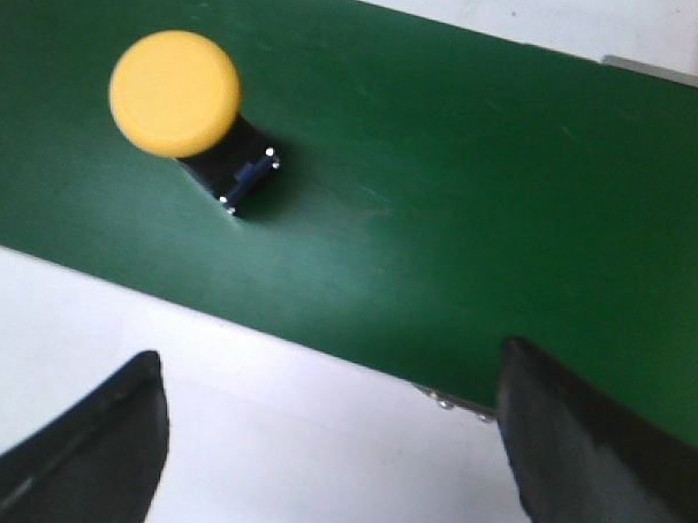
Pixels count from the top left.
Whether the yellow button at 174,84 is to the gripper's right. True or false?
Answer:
false
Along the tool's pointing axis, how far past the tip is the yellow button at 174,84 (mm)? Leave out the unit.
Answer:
63
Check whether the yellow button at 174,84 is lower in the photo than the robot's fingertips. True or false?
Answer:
false
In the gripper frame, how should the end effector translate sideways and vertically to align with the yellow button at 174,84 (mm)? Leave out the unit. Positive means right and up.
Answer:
-45, 54
